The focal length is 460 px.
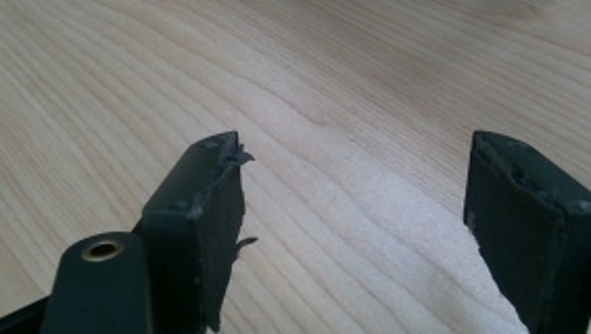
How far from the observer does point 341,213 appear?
163 mm

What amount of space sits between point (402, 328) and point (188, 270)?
9.3 cm

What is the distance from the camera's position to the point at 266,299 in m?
0.16

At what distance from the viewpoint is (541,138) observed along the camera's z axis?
0.518 feet

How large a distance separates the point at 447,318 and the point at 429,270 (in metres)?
0.01

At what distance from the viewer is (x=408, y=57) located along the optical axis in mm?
186

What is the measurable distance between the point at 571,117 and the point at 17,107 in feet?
0.80

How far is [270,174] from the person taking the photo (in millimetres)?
177

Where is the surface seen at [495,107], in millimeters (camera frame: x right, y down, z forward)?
(76, -23, 167)

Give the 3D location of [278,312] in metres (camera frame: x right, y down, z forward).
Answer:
(-0.005, 0.048, 0.153)

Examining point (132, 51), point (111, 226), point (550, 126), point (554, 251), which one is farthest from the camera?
point (132, 51)

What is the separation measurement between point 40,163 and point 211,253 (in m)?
0.16

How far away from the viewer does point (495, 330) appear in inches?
5.35

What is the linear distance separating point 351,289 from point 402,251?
21 mm

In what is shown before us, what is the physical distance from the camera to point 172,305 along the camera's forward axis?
0.07 m

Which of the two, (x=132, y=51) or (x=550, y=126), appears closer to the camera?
(x=550, y=126)

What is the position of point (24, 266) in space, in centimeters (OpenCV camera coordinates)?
(-10.5, 3.8, 18.3)

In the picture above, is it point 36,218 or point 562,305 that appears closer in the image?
point 562,305

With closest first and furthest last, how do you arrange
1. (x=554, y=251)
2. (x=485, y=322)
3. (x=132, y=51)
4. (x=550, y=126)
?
1. (x=554, y=251)
2. (x=485, y=322)
3. (x=550, y=126)
4. (x=132, y=51)

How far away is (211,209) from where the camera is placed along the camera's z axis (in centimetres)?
7.7

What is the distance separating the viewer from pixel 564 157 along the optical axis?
15.3 cm

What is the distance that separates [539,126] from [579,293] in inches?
4.17

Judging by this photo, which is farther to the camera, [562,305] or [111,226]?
[111,226]
